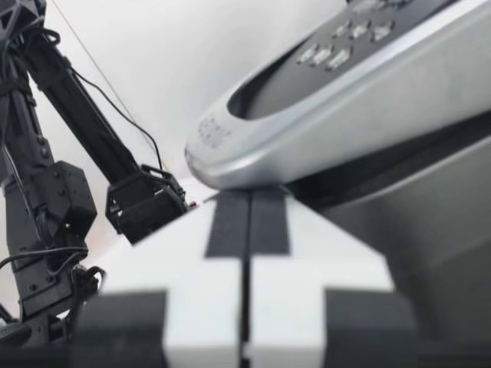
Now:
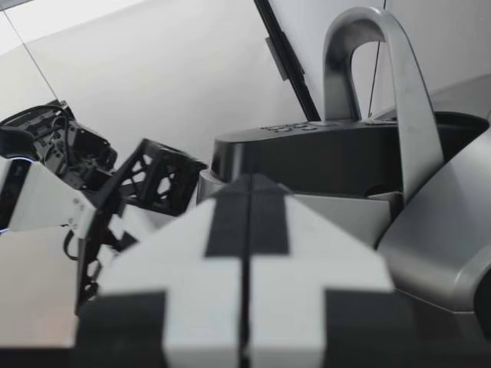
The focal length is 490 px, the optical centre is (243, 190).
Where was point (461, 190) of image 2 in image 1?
out of view
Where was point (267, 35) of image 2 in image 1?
out of view
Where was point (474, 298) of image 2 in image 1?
out of view
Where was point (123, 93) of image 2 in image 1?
out of view
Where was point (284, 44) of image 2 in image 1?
out of view
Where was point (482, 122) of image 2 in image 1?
out of view
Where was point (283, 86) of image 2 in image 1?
out of view
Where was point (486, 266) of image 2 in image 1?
out of view
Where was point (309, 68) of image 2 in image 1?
out of view
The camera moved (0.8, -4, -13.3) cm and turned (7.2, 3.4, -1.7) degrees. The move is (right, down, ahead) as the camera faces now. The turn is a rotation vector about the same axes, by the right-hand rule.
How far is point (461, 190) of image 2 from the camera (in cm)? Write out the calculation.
In image 1: out of view, so can't triangulate
Depth ~ 24.6 cm
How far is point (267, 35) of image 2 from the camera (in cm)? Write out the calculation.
In image 1: out of view, so can't triangulate
Depth ~ 83.8 cm
